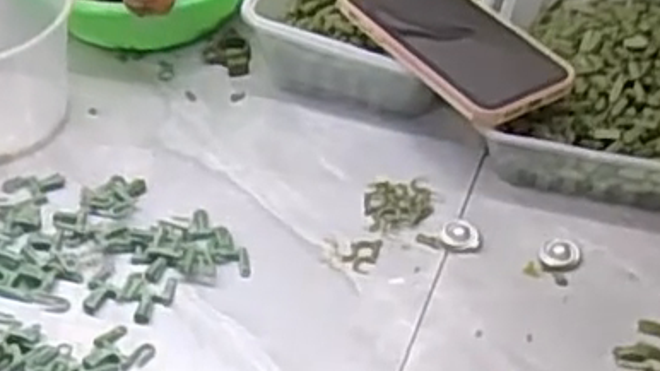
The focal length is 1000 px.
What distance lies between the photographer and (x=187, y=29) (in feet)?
2.47

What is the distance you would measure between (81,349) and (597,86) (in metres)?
0.37

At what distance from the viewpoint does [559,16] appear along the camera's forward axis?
0.74m

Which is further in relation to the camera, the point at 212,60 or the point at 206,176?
the point at 212,60

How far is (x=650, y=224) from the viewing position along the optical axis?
613mm

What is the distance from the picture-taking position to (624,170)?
0.61 meters

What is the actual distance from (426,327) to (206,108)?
0.24 metres

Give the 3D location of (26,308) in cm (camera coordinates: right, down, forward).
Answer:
(-16.9, 6.9, 55.0)

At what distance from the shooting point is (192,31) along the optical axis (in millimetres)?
754

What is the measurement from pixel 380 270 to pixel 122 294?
148 mm

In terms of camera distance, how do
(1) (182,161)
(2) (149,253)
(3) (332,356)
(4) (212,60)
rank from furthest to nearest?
(4) (212,60) > (1) (182,161) > (2) (149,253) > (3) (332,356)

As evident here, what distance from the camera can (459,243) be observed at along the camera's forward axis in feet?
1.94

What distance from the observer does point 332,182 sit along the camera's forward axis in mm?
633

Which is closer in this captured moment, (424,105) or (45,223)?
(45,223)

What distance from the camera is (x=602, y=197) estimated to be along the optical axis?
615 mm

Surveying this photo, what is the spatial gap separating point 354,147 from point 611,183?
0.536 ft

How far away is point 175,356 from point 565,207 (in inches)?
10.27

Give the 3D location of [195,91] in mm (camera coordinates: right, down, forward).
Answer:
(-95, -66, 711)

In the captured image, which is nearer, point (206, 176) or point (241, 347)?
point (241, 347)

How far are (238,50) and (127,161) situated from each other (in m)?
0.14

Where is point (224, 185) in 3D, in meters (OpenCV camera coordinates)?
(-0.066, 0.000, 0.630)

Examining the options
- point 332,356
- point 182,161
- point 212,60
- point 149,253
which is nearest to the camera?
point 332,356

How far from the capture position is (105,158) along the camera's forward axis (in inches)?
25.67
